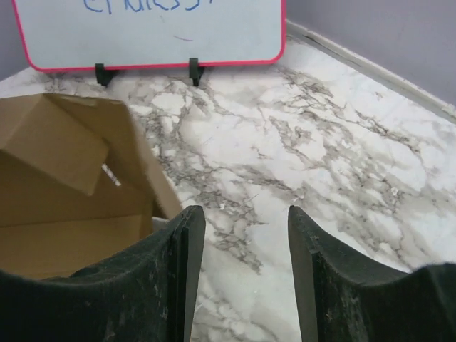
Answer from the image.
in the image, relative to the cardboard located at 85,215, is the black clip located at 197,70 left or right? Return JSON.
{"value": "right"}
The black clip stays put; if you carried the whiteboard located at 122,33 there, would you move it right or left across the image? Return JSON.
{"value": "right"}
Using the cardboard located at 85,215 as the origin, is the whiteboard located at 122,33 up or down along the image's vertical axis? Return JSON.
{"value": "up"}
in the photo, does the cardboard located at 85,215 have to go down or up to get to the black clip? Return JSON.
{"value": "up"}
